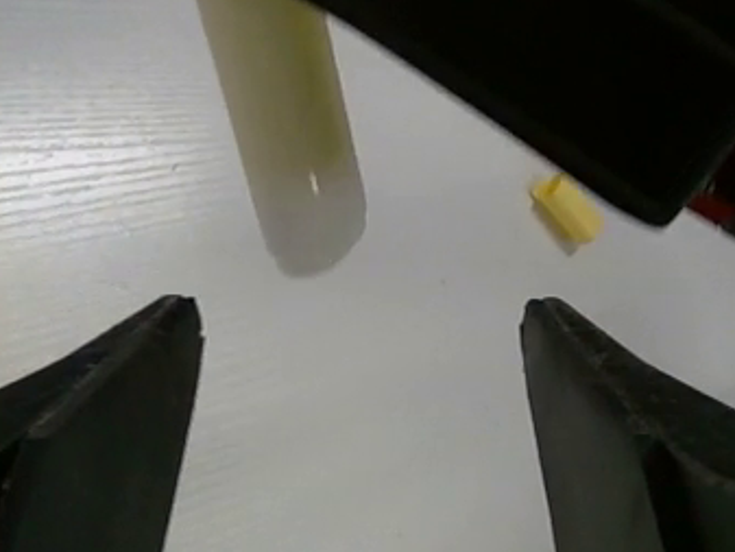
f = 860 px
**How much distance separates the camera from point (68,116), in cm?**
32.2 cm.

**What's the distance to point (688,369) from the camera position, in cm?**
53.4 cm.

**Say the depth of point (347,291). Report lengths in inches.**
15.1 in.

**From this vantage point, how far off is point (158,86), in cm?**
34.8 cm.

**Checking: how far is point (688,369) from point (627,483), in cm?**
48.0 cm.

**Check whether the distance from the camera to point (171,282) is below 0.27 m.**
No.

